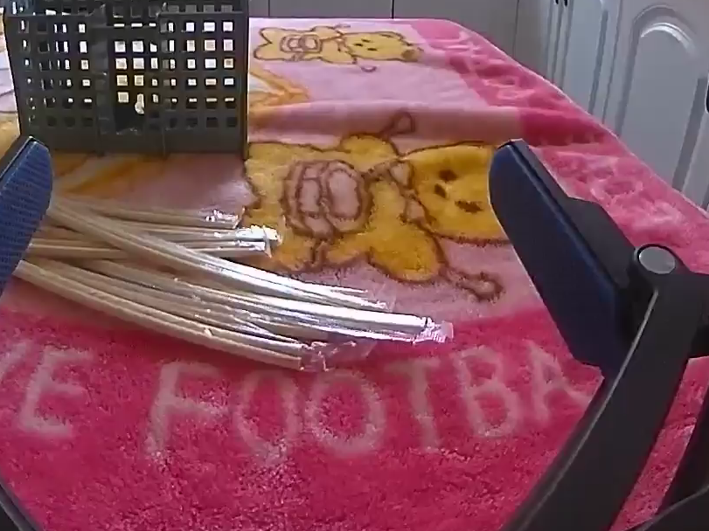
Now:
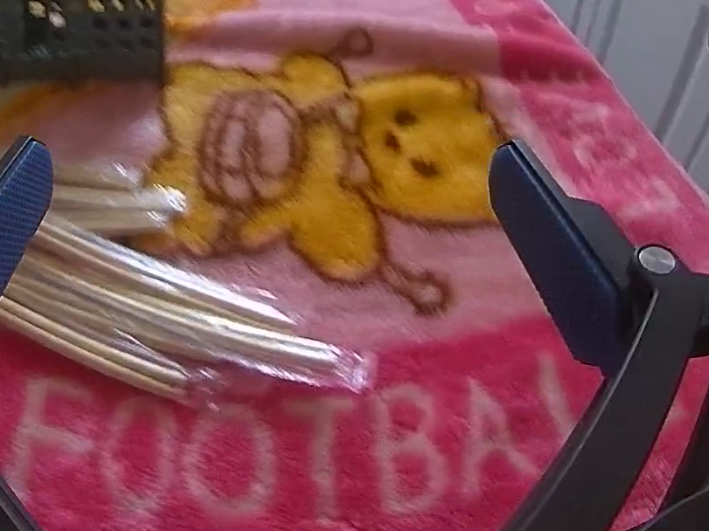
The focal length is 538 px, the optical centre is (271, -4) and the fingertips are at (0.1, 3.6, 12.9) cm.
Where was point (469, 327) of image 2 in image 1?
[520, 307]
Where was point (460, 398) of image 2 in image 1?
[522, 354]
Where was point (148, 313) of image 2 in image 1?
[260, 304]
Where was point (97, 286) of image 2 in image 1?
[215, 290]
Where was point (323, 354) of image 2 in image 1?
[409, 321]
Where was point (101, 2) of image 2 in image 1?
[190, 88]
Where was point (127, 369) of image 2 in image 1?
[250, 347]
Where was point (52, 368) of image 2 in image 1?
[184, 354]
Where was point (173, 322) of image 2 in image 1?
[283, 309]
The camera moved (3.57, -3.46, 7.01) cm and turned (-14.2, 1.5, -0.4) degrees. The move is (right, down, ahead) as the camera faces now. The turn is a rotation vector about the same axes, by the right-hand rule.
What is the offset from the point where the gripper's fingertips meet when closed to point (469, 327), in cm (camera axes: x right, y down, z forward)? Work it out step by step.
Same point in image 1: (520, 307)
Lens distortion: large, but it mostly cancels out here
With the camera's turn undone = (520, 307) rotated by (14.2, -1.5, 0.4) degrees = (478, 148)
Disparity in y = 148 - 327 = -179 px
Pixels from centre = 148 - (-4) = 152 px
Depth = (focal length * move down - pixels from centre * move ahead) / disparity = (538 * (-3.46) - 152 * 7.01) / (-179) = (-1861.48 - 1065.52) / (-179) = -2927 / (-179) = 16.4 cm
Right of the camera ≈ 7.4 cm
Down from the camera ≈ 12.5 cm
From the fingertips = (right, down, depth) - fingertips = (7.4, 12.5, 16.4) - (0.1, 3.6, 12.9) = (7.3, 8.9, 3.5) cm
Between the fingers? no
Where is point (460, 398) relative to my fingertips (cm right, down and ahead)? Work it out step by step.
Same point in image 1: (522, 354)
Lens distortion: large, but it mostly cancels out here
With the camera's turn undone = (522, 354) rotated by (14.2, -1.5, 0.4) degrees = (475, 185)
Disparity in y = 185 - 398 = -213 px
Pixels from centre = 185 - (-4) = 189 px
Depth = (focal length * move down - pixels from centre * move ahead) / disparity = (538 * (-3.46) - 189 * 7.01) / (-213) = (-1861.48 - 1324.89) / (-213) = -3186.37 / (-213) = 15.0 cm
Right of the camera ≈ 7.0 cm
Down from the camera ≈ 15.1 cm
From the fingertips = (right, down, depth) - fingertips = (7.0, 15.1, 15.0) - (0.1, 3.6, 12.9) = (6.9, 11.5, 2.1) cm
Between the fingers? no
